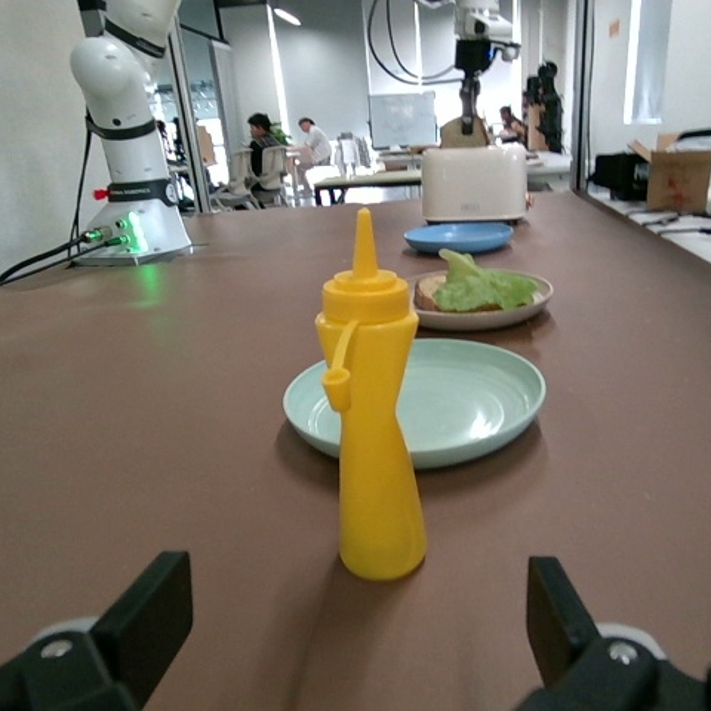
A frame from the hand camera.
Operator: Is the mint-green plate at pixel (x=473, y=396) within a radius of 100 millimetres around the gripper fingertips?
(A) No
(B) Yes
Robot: A
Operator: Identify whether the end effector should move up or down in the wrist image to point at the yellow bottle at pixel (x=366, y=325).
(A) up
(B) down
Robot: A
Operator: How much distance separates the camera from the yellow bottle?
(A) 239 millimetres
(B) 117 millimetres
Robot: A
